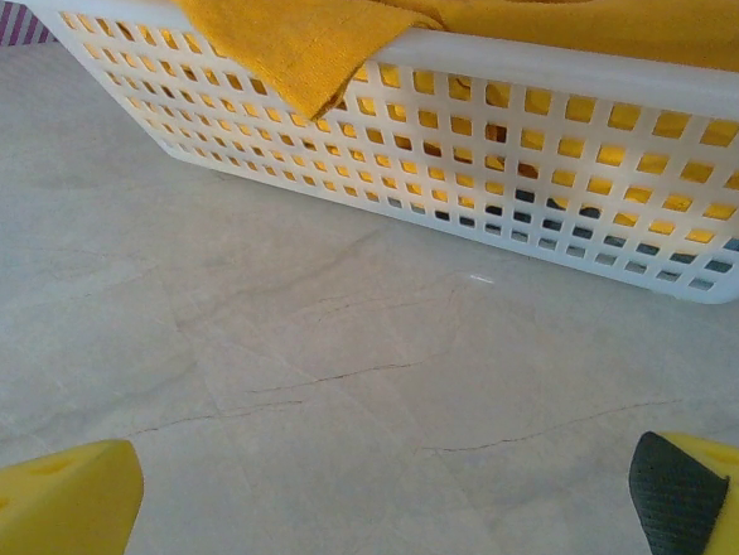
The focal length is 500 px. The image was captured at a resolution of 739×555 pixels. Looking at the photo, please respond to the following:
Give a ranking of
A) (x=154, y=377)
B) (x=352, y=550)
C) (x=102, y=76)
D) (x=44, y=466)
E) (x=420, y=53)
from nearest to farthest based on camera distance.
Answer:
(x=44, y=466)
(x=420, y=53)
(x=352, y=550)
(x=154, y=377)
(x=102, y=76)

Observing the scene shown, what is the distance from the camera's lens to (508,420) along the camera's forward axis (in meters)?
0.17

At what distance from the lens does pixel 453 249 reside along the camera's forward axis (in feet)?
0.71

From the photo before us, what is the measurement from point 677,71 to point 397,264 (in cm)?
12.8

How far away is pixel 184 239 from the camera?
0.770ft

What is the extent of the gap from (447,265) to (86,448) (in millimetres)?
153

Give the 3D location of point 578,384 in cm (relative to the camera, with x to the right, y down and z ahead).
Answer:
(7.3, 3.7, 17.1)

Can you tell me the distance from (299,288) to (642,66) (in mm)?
146

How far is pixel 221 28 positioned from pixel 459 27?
6.2 centimetres

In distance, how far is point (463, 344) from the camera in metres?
0.18

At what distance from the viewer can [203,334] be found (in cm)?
19.8

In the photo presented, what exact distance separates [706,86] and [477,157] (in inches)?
2.70

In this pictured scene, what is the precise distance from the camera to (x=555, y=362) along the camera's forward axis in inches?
6.95

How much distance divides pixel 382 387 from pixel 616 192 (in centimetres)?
9.9

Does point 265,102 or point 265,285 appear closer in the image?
point 265,102

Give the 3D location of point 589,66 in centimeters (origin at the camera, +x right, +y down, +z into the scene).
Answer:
(4.9, -4.7, 10.9)

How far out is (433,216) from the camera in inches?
8.19

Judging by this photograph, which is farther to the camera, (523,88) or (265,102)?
(265,102)

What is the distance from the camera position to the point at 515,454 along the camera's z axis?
157 millimetres

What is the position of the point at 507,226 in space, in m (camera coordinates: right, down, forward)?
(0.053, -0.020, 0.191)

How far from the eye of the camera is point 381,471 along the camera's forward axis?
15.8 cm

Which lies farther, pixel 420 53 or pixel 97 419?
pixel 97 419

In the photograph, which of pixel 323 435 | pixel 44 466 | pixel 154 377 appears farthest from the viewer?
pixel 154 377
